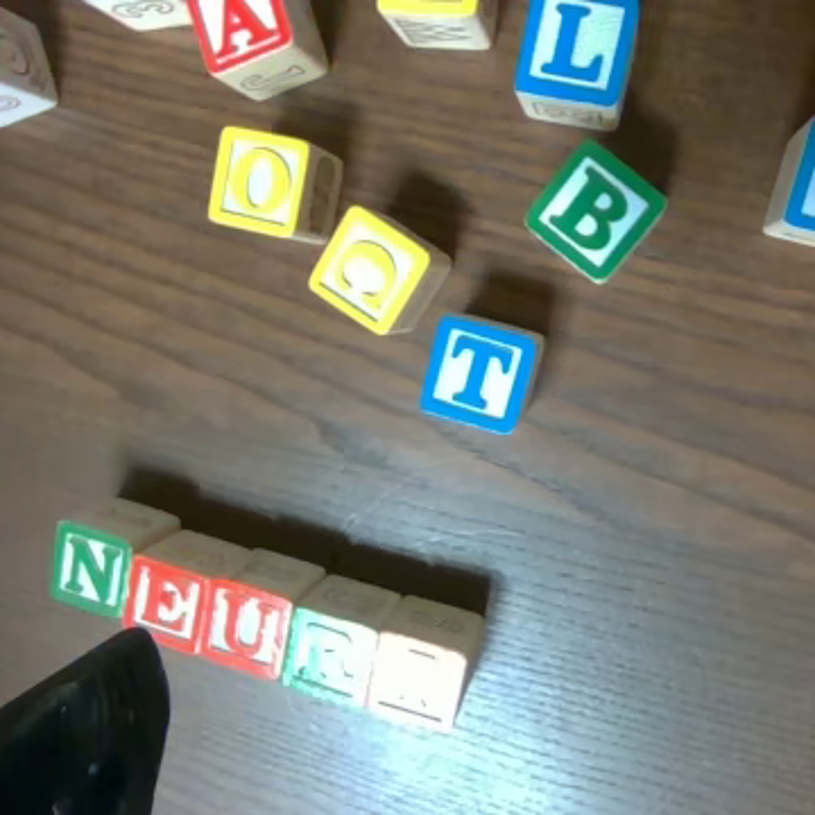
Turn the image upside down: which of the blue-rimmed cube at (x=576, y=53) or the green cube at (x=596, y=211) would now appear higher?
The green cube
A puck slides from the blue-rimmed cube at (x=576, y=53) horizontally toward the left border of the image. Will it go over the image's central vertical line?
Yes
Suppose the photo fades out column by column, beginning on the right. Is the green cube at (x=596, y=211) gone before the middle of the picture?
Yes
If you counted objects on each side of the photo's vertical midline, which side's count, right or left, would include the blue-rimmed cube at (x=576, y=53)?
Right
